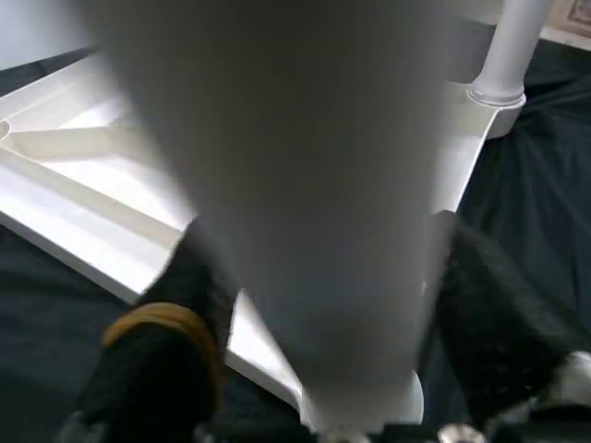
Input: Range to the leg @ 295,185?
Output: approx. 56 mm
Input: What's the camera depth reading for point 567,237?
Output: approx. 292 mm
Input: For this image, determine the depth of point 92,282.
Output: approx. 284 mm
Input: Depth estimate for point 33,366, please.
Output: approx. 247 mm
